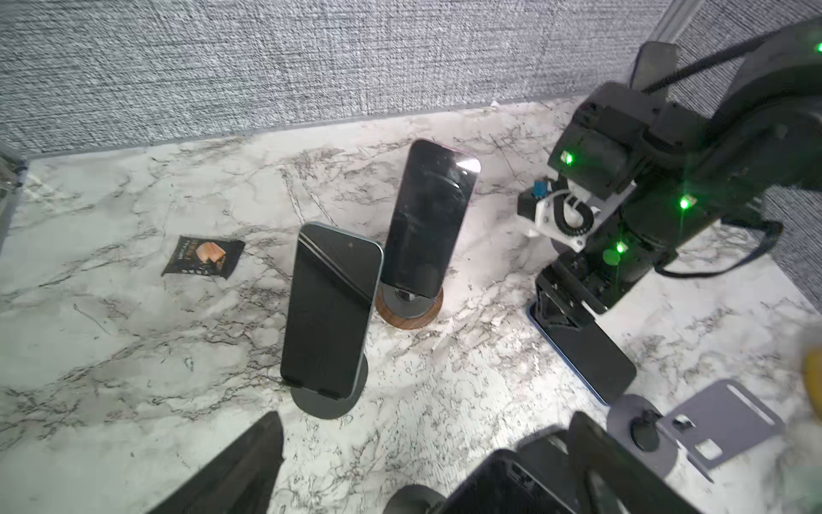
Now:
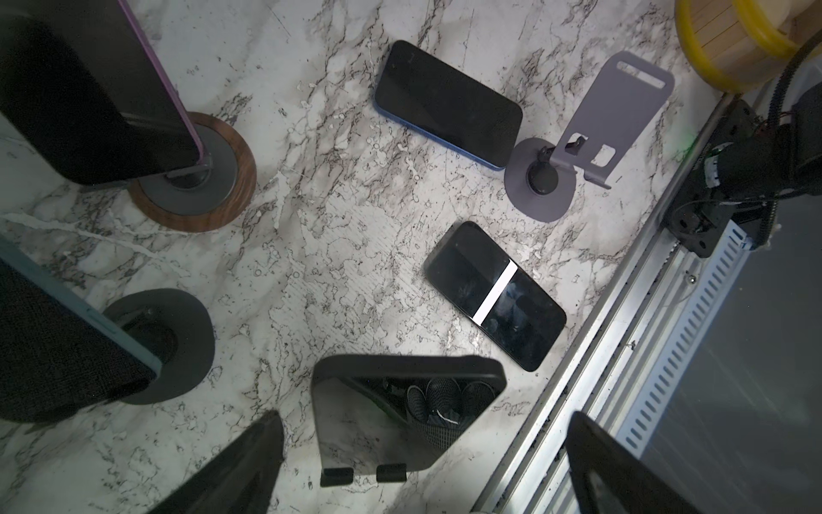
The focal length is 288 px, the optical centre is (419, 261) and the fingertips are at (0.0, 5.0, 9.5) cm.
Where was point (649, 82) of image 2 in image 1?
[760, 415]
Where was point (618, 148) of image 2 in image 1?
[725, 451]
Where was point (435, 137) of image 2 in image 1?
[561, 353]
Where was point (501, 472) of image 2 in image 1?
out of view
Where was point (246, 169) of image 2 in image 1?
[436, 307]
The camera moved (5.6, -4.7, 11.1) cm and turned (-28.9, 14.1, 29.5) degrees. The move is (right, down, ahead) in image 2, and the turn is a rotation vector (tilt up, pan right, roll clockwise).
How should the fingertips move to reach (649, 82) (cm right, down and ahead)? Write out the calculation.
Match in image 1: (760, 415)
Lens distortion: small, but non-square pixels can throw off triangulation
Depth ≈ 20.7 cm
Right of the camera ≈ 16.5 cm
Down from the camera ≈ -12.1 cm
From the fingertips = (right, down, depth) − fingertips = (16.5, -12.1, 20.7) − (0.0, 5.0, 9.5) = (16.5, -17.1, 11.2) cm
Would closing now pinch that exact spot? no
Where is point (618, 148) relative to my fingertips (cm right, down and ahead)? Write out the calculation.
Match in image 1: (725, 451)
Lens distortion: small
With the camera's turn undone = (725, 451) rotated by (28.9, -14.1, -29.5) degrees = (601, 159)
Shift in x = 601 − 618 = -17 px
Pixels from centre = 601 − 419 = 182 px
Depth = (focal length × move right − pixels from centre × move ahead) / shift = (288 × 5.6 − 182 × 11.1) / (-17) = (1612.8 − 2020.2) / (-17) = -407.4 / (-17) = 24.0 cm
Right of the camera ≈ 16.5 cm
Down from the camera ≈ -8.8 cm
From the fingertips = (right, down, depth) − fingertips = (16.5, -8.8, 24.0) − (0.0, 5.0, 9.5) = (16.5, -13.8, 14.5) cm
Would closing now pinch that exact spot? no
